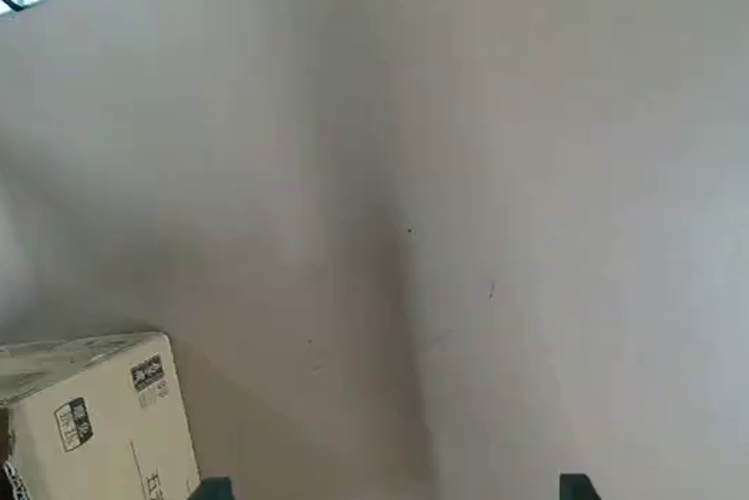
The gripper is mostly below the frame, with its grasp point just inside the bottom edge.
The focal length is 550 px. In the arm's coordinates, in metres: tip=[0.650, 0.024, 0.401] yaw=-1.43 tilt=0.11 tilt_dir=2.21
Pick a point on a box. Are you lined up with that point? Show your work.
Box: pixel (86, 460)
Where the gripper would land: (463, 275)
Gap right in the picture ≈ -0.296 m
Gap up in the picture ≈ -0.129 m
Picture right, in the arm's axes = (cos(yaw), sin(yaw)) = (cos(-1.43), sin(-1.43)) = (0.140, -0.990)
Picture up, in the arm's axes = (-sin(yaw), cos(yaw)) = (0.990, 0.140)
Move = gap right × picture right + gap up × picture up = -0.296 × (0.140, -0.990) + (-0.129) × (0.990, 0.140) = (-0.169, 0.275) m
Target = tip + move = (0.650, 0.024) + (-0.169, 0.275) = (0.481, 0.299) m
Distance to move = √((-0.169)² + 0.275²) = 0.323 m
Lined up (within 0.02 m)? 0.323 ≥ 0.02, so no
